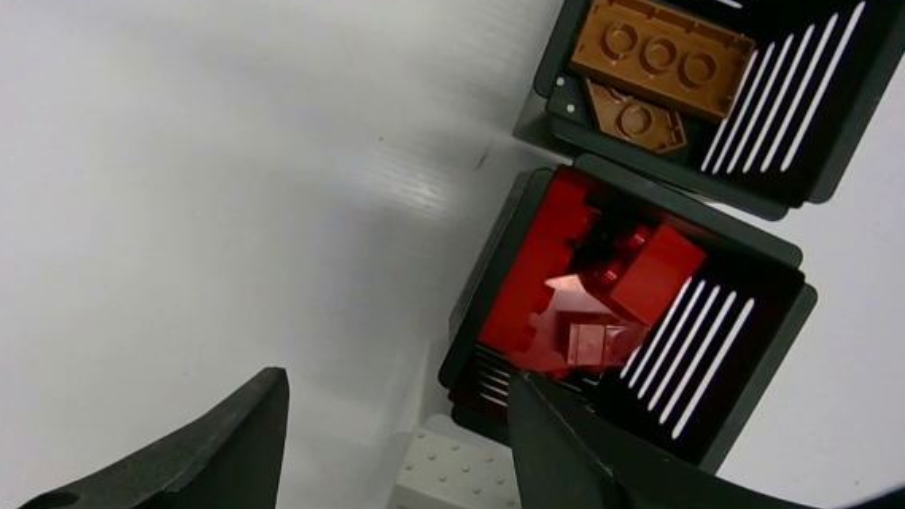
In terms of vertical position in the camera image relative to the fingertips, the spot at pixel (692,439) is further down.
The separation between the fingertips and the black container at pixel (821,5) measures 18 cm.
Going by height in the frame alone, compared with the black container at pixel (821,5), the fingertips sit lower.
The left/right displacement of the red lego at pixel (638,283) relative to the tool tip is 8 cm right.
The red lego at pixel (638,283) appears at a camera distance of 21 cm.
